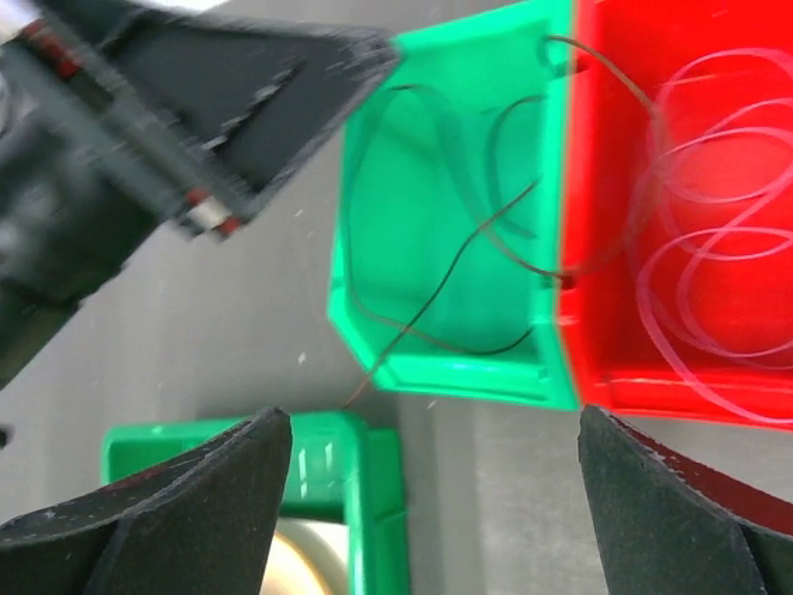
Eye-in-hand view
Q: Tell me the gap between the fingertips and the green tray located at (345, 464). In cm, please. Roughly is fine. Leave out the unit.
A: 16
